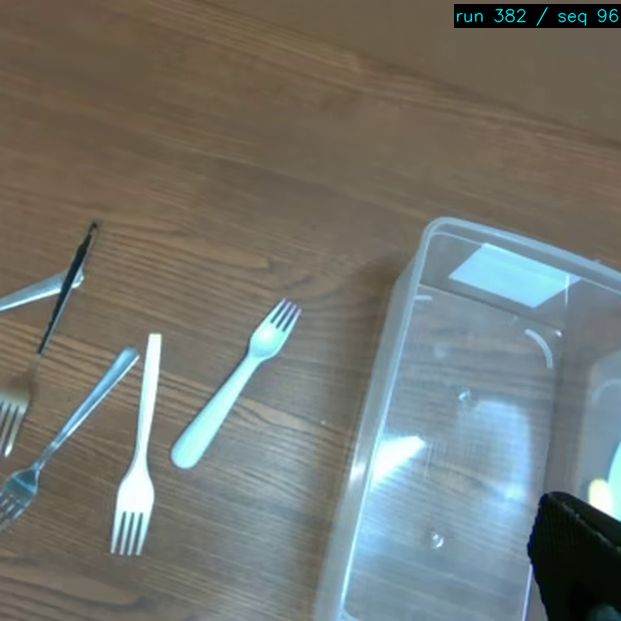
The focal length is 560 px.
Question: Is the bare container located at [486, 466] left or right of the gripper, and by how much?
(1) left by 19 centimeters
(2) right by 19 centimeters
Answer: 2

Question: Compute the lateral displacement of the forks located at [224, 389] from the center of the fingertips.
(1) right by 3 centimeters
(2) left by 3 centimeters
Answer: 2

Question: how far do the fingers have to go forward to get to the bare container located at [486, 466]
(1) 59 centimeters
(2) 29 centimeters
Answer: 2

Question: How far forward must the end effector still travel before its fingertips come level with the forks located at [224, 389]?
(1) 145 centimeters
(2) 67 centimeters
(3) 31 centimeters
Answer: 3

